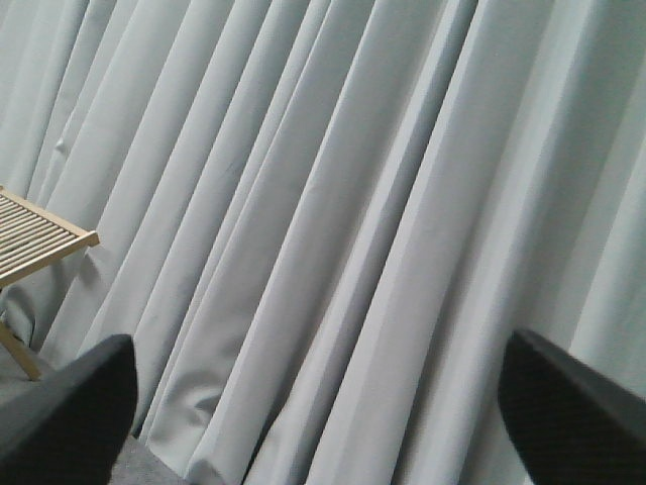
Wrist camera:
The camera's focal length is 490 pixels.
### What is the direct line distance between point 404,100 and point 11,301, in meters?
0.907 meters

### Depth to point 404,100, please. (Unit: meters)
0.712 meters

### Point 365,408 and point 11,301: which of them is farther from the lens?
Point 11,301

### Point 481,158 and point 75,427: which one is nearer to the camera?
Point 75,427

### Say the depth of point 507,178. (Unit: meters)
0.615 meters

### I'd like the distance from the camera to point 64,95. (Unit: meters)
1.142 meters

